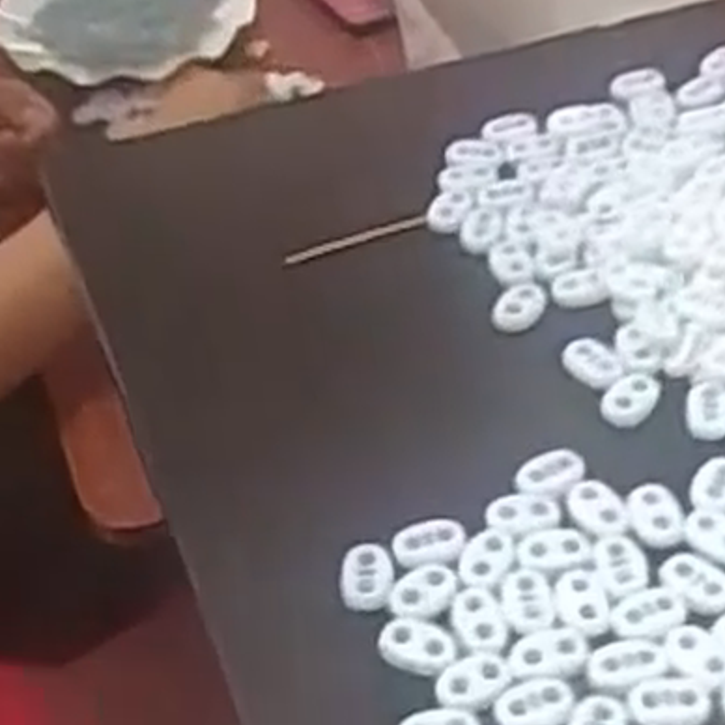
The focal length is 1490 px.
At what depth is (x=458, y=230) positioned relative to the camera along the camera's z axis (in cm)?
55.8

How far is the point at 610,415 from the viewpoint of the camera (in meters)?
0.49

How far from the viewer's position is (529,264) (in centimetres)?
53.9

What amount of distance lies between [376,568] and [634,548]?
7.7cm

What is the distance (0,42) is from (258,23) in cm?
18.9

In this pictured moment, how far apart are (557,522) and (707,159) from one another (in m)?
0.19

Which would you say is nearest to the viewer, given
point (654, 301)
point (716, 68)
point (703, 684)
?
point (703, 684)

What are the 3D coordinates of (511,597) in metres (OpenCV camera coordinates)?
(0.043, 0.068, 0.430)

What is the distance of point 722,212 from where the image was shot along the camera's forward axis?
535mm

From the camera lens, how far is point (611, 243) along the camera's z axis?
53.6 cm

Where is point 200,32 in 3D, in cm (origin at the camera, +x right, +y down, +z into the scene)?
(-12.0, -24.4, 111.2)

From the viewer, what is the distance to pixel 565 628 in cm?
42.0

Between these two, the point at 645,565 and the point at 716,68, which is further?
the point at 716,68

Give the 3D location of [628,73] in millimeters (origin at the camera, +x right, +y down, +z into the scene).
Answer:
(109, -118, 616)

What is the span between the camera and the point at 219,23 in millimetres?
1104

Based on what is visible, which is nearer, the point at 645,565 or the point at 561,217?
the point at 645,565

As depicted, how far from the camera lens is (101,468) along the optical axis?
0.74m

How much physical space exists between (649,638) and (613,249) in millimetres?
166

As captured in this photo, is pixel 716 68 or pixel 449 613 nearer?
pixel 449 613

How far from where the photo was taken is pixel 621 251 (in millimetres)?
531

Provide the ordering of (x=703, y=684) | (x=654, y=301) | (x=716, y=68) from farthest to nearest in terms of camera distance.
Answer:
(x=716, y=68) > (x=654, y=301) > (x=703, y=684)

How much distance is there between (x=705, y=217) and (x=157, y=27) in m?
0.67

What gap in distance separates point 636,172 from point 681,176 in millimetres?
19
